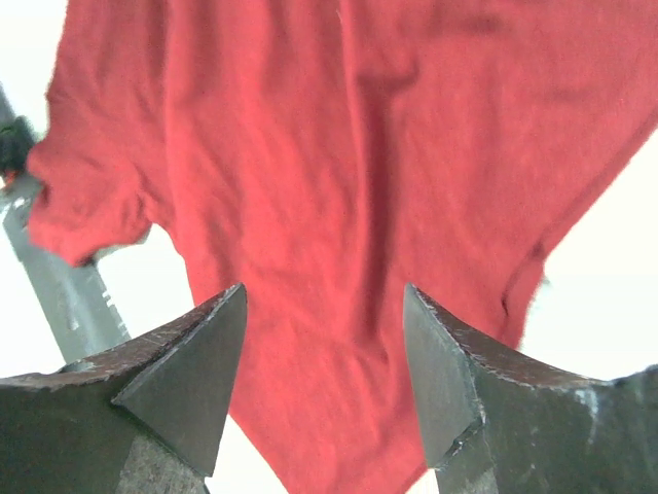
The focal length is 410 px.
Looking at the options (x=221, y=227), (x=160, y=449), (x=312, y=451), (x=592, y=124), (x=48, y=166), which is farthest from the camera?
(x=48, y=166)

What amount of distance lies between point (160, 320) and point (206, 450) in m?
0.300

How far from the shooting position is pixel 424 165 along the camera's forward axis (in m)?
0.244

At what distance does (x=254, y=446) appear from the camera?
32.3 cm

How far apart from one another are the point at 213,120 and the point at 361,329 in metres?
0.201

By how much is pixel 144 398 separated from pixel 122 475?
0.043 feet

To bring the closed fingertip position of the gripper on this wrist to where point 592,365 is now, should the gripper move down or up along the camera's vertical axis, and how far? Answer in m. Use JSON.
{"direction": "down", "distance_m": 0.044}

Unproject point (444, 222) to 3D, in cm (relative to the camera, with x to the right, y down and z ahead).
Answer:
(6.4, -1.3, 24.0)

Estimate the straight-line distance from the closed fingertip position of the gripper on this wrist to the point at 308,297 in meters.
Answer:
0.143

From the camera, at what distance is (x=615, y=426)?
0.130 feet

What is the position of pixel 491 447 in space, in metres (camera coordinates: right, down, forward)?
(0.024, 0.031, 0.062)

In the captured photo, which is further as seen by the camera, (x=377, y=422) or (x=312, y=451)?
(x=312, y=451)

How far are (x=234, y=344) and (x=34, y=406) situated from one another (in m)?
0.086

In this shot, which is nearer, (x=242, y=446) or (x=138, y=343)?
(x=138, y=343)

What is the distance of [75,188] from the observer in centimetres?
42.5

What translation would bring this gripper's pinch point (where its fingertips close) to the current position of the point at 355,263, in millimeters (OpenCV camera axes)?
(17, -6, 120)

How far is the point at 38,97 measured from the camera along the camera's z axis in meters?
0.469

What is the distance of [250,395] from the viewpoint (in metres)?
0.322

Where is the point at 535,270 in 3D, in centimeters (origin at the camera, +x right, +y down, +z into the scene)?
(10.7, 1.4, 21.8)

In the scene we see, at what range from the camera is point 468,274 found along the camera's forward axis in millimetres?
235

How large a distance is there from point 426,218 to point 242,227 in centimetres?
14.7

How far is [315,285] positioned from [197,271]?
0.117 meters

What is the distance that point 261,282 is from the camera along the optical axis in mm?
311

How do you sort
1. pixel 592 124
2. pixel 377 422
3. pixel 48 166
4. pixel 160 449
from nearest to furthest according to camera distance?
1. pixel 160 449
2. pixel 592 124
3. pixel 377 422
4. pixel 48 166

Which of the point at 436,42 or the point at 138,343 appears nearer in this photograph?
the point at 138,343

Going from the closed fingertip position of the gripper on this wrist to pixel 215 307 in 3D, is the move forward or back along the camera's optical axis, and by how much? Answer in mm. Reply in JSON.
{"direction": "back", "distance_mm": 31}

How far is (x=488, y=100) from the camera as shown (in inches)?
8.85
